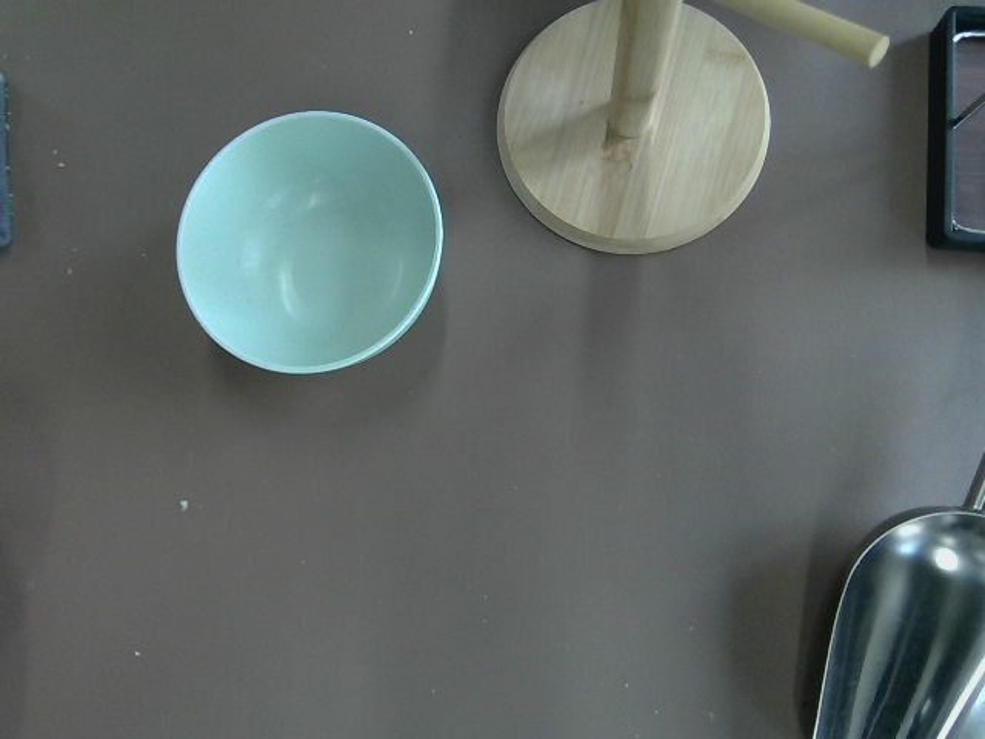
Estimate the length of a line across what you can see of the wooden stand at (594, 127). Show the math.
Real span ≈ 14.8 cm
Endpoints: (497, 127), (768, 127)
Apparent span = 768 - 497 = 271 px
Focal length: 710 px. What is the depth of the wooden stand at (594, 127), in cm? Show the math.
Distance from the camera = focal length * real span / apparent span = 710 * 14.8 / 271 = 38.8 cm
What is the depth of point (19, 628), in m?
0.392
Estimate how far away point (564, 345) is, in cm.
38.9
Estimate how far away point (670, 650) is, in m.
0.360
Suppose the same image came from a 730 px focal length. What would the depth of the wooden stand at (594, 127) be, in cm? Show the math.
Distance from the camera = focal length * real span / apparent span = 730 * 14.8 / 271 = 39.9 cm
